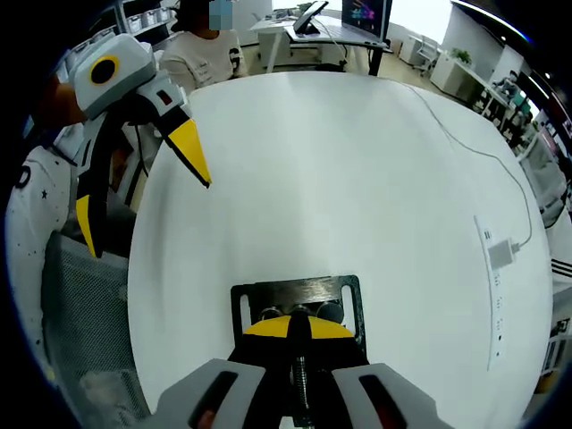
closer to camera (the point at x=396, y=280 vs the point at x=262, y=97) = point at x=396, y=280
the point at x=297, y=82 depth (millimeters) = 351
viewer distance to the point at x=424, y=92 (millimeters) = 375
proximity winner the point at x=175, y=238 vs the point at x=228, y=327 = point at x=228, y=327
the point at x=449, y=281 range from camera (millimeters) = 189
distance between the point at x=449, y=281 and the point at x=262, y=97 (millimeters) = 464
